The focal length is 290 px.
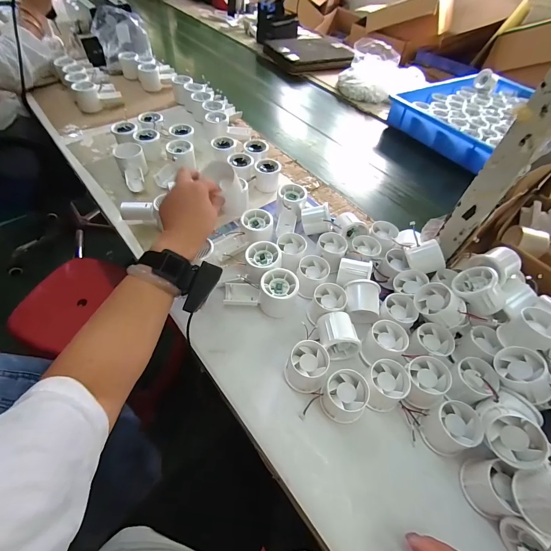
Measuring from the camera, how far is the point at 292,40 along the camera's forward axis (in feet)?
4.05

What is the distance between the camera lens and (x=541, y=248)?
0.56m

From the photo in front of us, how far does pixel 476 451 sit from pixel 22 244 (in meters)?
1.68

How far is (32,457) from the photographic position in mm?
203

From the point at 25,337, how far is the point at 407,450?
0.89 m

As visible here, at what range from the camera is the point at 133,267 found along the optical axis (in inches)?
14.26

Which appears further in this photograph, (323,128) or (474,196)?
(323,128)

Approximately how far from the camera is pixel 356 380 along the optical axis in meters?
0.38

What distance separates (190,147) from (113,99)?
37.9cm

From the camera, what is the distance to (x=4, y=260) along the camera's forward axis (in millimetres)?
1249

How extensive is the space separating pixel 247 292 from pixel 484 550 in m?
0.41

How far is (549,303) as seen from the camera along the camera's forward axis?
416 mm

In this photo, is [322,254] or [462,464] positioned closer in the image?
[462,464]

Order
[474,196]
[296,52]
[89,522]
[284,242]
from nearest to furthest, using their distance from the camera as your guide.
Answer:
[474,196] < [284,242] < [89,522] < [296,52]

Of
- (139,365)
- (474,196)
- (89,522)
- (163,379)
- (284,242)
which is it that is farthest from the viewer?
(163,379)

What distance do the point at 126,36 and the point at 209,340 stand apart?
1073mm

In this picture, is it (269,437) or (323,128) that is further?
(323,128)

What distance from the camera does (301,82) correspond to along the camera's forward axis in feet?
3.54

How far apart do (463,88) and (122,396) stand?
4.305ft

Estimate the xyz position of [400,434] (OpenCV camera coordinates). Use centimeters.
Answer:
(16.1, 20.4, 37.7)

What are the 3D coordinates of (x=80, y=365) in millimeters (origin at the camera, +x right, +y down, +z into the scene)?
(-202, 93, 303)

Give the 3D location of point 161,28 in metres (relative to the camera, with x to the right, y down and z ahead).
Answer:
(-0.649, -1.405, 1.673)

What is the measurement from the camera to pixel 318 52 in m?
1.20
